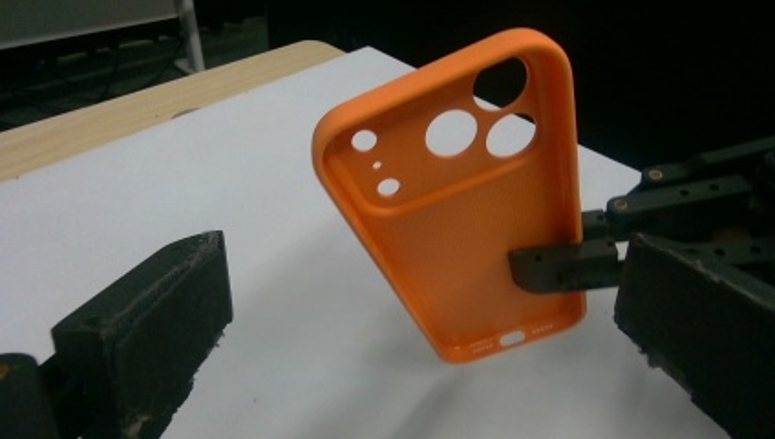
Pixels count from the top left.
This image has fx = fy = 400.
[request] How wide is the orange soft silicone phone case where the fingers would close on it? Use mm. Leave out the unit.
[reply] 77
[request] How far off is the orange soft silicone phone case from whoever took this picture? Use mm. Leave out the unit.
[reply] 141
